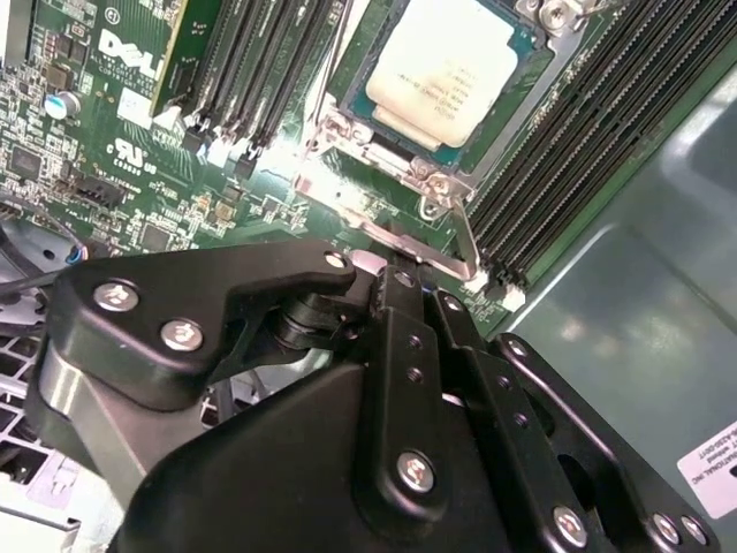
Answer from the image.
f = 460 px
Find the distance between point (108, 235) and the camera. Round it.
8 inches

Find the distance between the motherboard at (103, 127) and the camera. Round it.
7 inches

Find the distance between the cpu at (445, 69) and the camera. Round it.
6 inches

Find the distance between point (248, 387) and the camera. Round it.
11 inches

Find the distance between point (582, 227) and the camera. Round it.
8 inches

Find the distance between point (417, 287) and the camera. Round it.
5 inches

